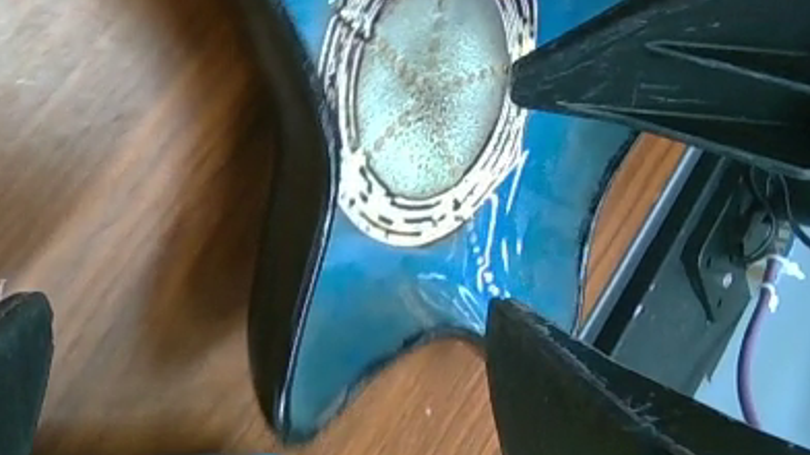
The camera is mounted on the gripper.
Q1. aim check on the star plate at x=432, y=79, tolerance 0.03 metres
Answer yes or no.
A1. No.

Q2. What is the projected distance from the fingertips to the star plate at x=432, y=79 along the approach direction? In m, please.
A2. 0.107

